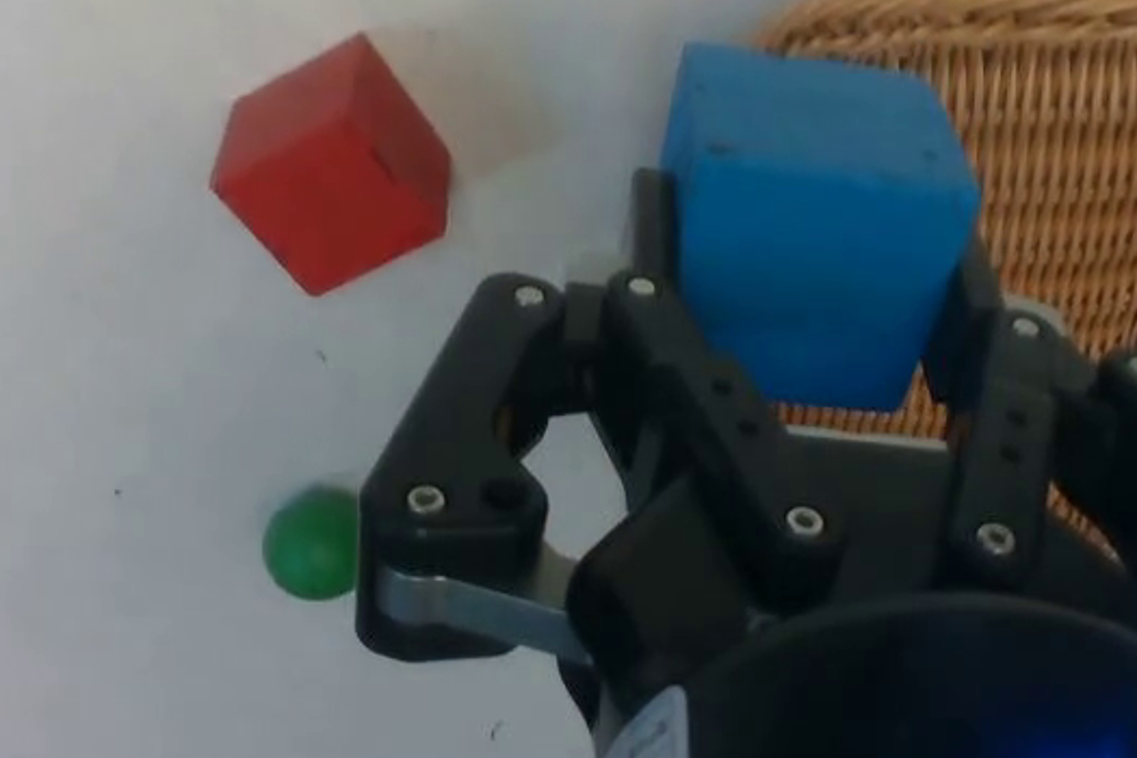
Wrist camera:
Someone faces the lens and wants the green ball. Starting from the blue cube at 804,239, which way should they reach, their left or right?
Right
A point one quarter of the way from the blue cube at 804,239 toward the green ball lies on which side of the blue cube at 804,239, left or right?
Left
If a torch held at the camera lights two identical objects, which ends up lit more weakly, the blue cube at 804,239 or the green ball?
The green ball
